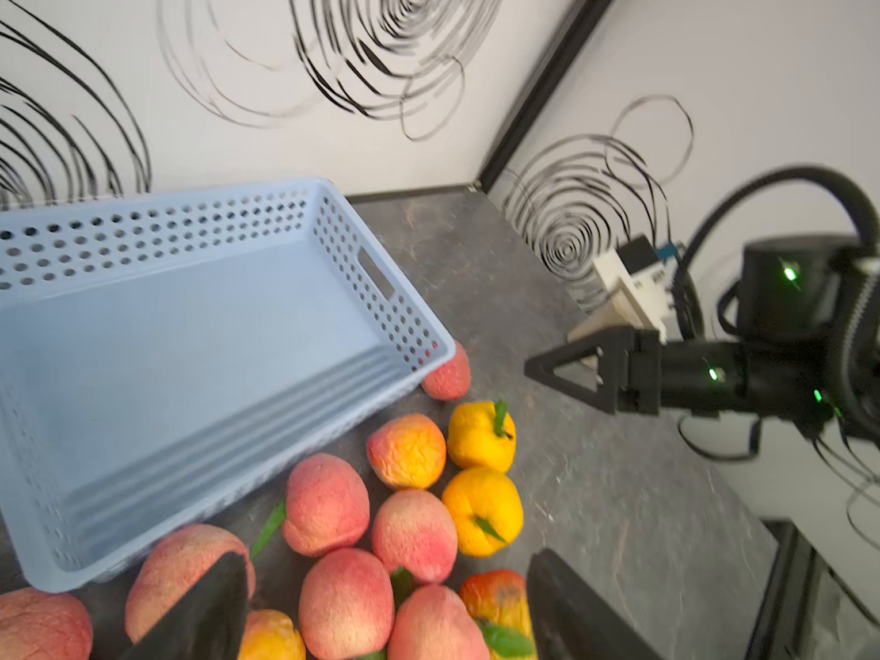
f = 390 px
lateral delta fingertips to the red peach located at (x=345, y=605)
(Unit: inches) left: 1.0
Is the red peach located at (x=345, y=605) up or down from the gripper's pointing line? down
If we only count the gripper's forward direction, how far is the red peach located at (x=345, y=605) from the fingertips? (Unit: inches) 3.5
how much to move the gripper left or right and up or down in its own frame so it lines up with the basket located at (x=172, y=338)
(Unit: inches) left: 7.9 / down: 2.7
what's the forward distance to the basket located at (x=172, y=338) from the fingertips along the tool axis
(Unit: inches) 10.5
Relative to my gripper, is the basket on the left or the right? left
